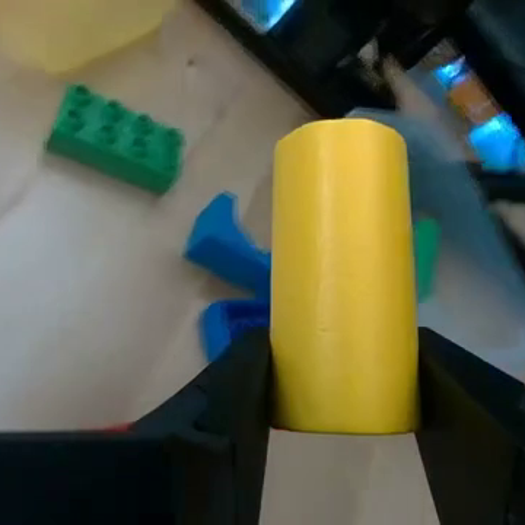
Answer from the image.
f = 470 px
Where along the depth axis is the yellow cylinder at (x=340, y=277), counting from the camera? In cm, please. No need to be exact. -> 8 cm
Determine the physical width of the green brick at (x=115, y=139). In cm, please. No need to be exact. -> 4 cm
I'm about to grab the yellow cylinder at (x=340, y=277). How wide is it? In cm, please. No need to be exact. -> 3 cm
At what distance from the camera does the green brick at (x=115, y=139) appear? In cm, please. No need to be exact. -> 23 cm
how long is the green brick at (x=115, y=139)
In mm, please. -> 63 mm
